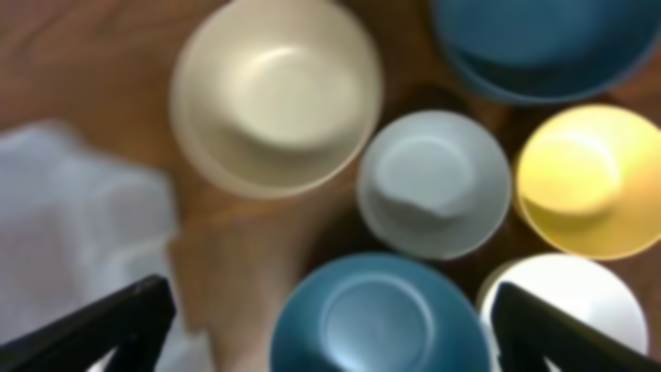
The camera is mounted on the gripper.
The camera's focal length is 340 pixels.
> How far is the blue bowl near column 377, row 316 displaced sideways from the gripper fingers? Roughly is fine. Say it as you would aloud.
Right: five centimetres.
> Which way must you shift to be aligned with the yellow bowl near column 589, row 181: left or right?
Right.
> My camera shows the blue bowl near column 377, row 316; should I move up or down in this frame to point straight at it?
Down.
